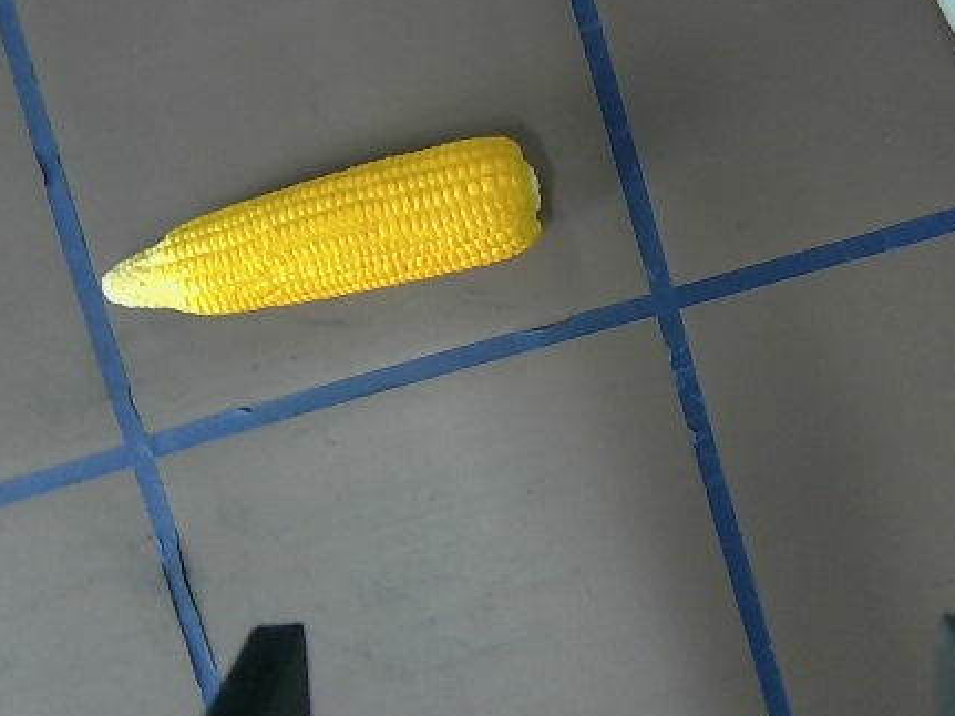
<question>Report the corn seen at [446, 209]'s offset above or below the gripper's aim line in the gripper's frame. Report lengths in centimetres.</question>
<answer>Should be 5.7 cm up.</answer>
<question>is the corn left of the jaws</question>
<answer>Yep</answer>
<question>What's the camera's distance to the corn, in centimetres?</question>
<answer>Maybe 39.8 cm.</answer>
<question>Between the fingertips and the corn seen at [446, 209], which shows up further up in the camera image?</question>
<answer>In the camera image, the corn seen at [446, 209] appears further up.</answer>
